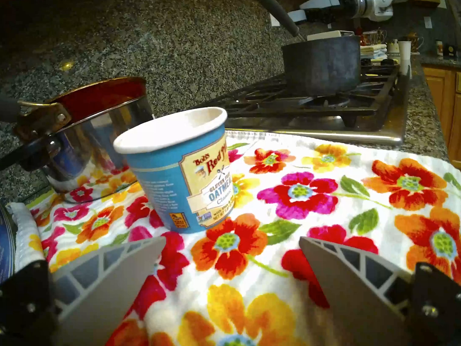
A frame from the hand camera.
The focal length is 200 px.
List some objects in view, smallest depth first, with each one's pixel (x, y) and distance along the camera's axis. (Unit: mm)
1. gas stove: [374, 111]; 235 mm
2. white paper cup: [405, 46]; 939 mm

